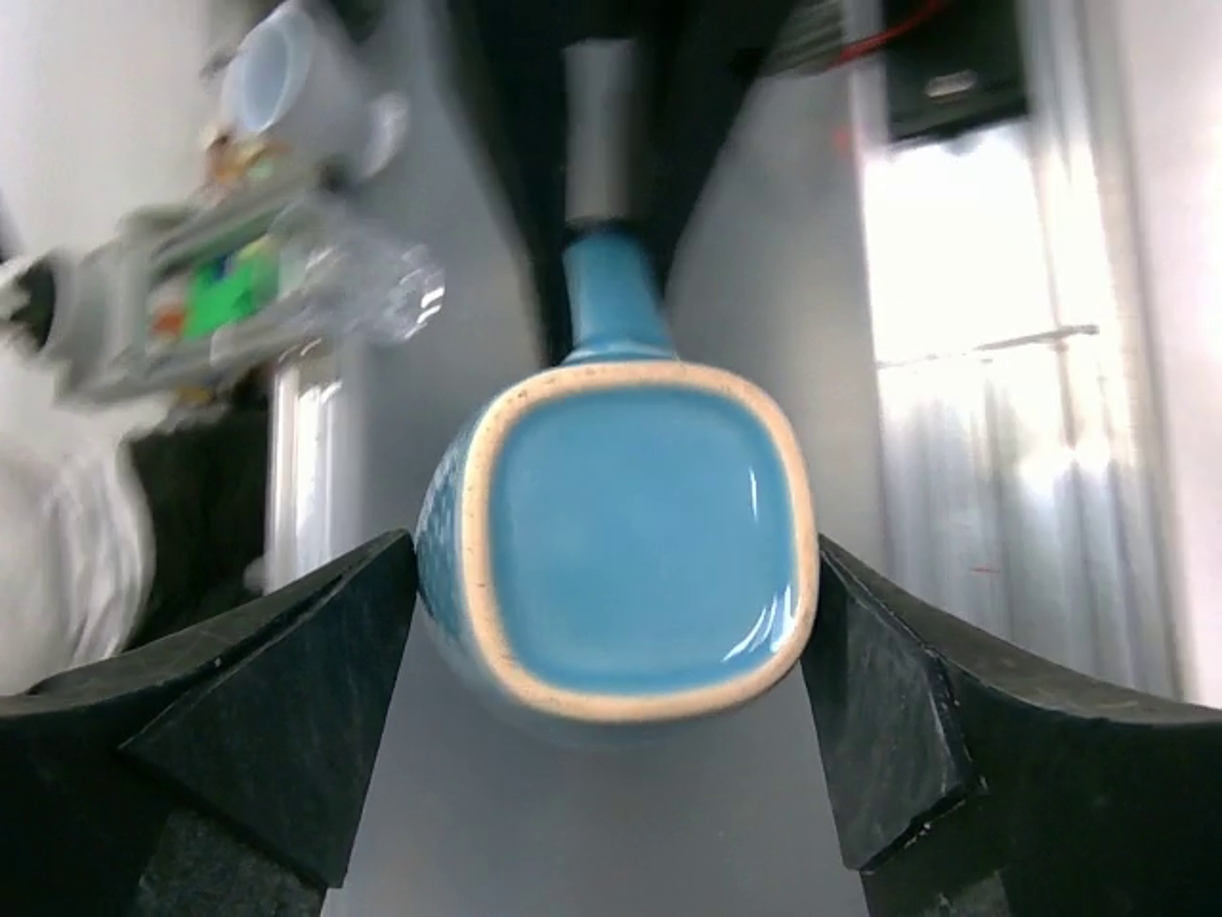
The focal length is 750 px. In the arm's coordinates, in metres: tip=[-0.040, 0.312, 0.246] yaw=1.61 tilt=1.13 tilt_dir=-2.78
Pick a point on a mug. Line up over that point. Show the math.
Mug: pixel (617, 549)
Going straight down, the gripper lands at: (599, 547)
Error right in the picture ≈ 0.029 m
Error up in the picture ≈ -0.001 m
Picture right, in the arm's axes = (cos(yaw), sin(yaw)) = (cos(1.61), sin(1.61)) = (-0.039, 0.999)
Picture up, in the arm's axes = (-sin(yaw), cos(yaw)) = (-0.999, -0.039)
Move = error right × picture right + error up × picture up = 0.029 × (-0.039, 0.999) + (-0.001) × (-0.999, -0.039) = (0.000, 0.029) m
New position = tip + move = (-0.040, 0.312) + (0.000, 0.029) = (-0.040, 0.341) m
Length of the move = √(0.000² + 0.029²) = 0.029 m
Lined up already (within 0.02 m)? 0.029 ≥ 0.02, so no
